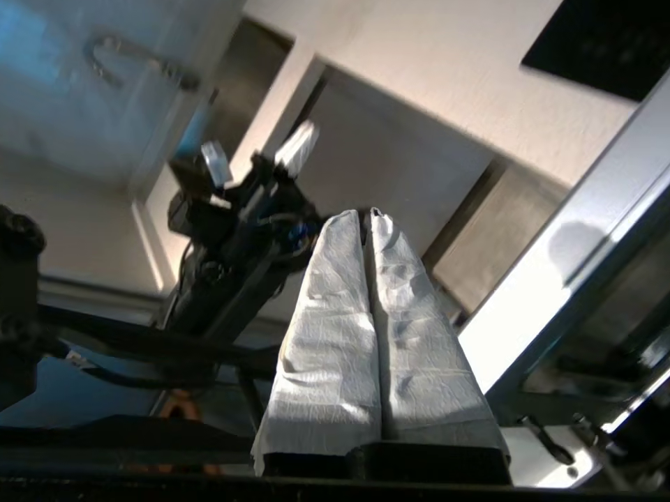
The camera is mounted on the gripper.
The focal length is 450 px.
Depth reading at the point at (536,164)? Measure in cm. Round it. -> 53 cm
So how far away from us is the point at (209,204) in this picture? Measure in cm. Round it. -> 57 cm
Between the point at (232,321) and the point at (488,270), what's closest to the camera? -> the point at (232,321)
